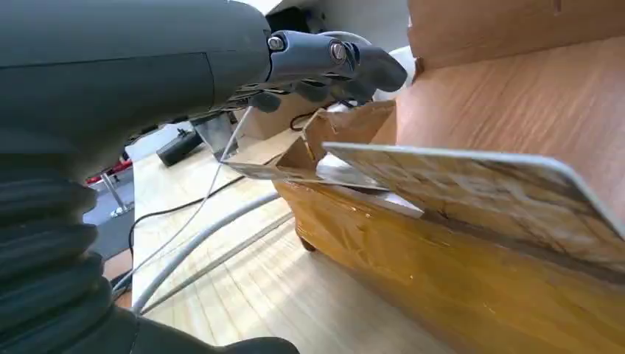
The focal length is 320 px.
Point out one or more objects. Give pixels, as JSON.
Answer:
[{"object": "patterned card", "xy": [472, 191]}]

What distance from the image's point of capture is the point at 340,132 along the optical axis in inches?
9.11
